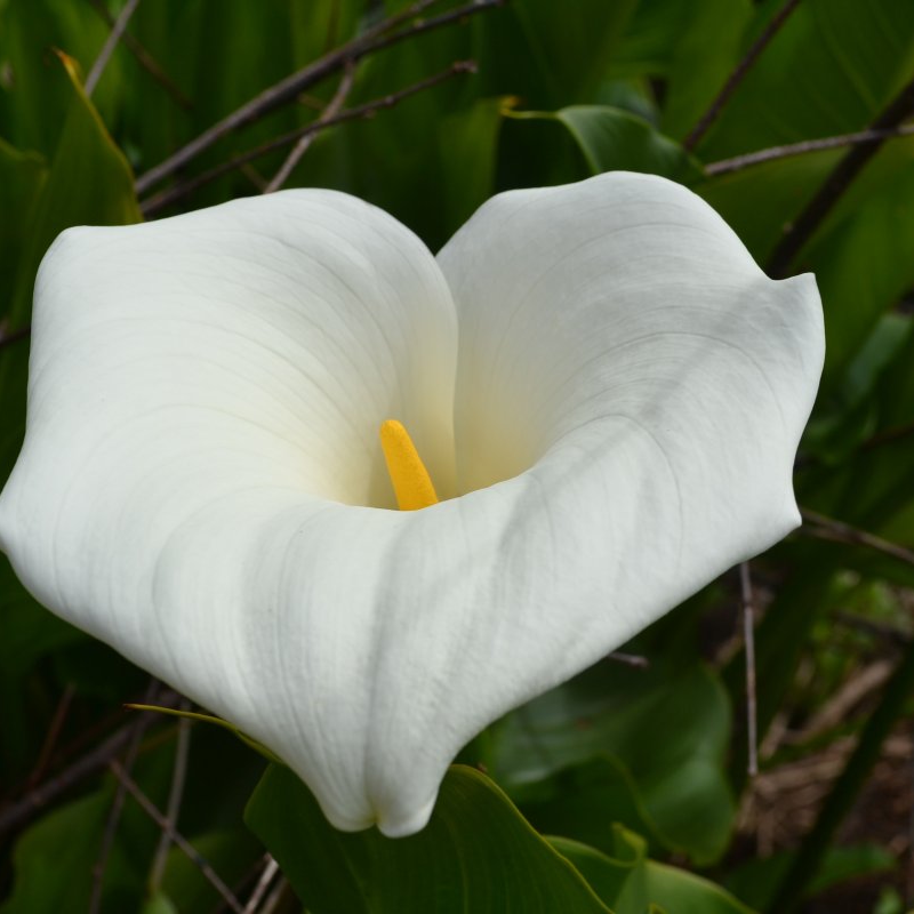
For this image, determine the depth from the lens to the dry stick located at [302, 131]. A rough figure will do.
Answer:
The dry stick located at [302, 131] sits about 35 cm away.
